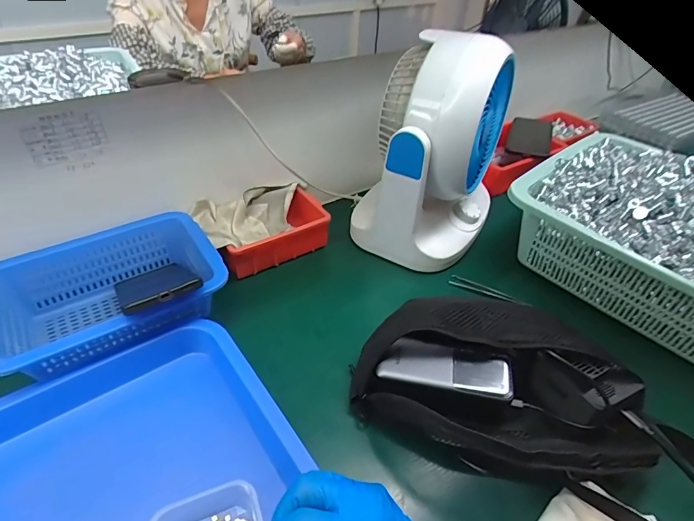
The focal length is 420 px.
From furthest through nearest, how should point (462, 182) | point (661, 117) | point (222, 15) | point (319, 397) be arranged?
point (222, 15)
point (661, 117)
point (462, 182)
point (319, 397)

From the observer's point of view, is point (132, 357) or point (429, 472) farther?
point (132, 357)

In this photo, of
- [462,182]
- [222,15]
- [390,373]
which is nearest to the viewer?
[390,373]

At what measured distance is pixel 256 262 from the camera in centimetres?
55.4

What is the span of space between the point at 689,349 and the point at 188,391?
563mm

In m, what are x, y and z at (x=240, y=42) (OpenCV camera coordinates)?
(-0.313, -0.638, 1.234)

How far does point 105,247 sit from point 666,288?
0.65m

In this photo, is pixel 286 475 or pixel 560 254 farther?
pixel 560 254

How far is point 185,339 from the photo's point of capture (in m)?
0.47

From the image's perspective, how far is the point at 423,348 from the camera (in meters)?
0.43

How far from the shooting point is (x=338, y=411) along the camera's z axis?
43.3 cm

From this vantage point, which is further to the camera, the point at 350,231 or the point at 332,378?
the point at 350,231

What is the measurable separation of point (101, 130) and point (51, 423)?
300 mm

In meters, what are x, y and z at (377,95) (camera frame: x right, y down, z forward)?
(0.041, -0.221, 0.564)

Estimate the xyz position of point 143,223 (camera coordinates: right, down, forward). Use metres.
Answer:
(-0.253, -0.046, 0.523)

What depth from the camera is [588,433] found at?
39.3 centimetres

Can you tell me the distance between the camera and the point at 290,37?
1019mm

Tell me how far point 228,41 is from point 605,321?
3.885 feet

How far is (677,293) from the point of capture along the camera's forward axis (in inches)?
17.74

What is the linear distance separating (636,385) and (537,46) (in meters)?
0.99

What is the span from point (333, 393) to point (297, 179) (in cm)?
32.6

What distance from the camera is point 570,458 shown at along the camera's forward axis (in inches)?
12.79

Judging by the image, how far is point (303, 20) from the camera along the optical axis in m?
2.12
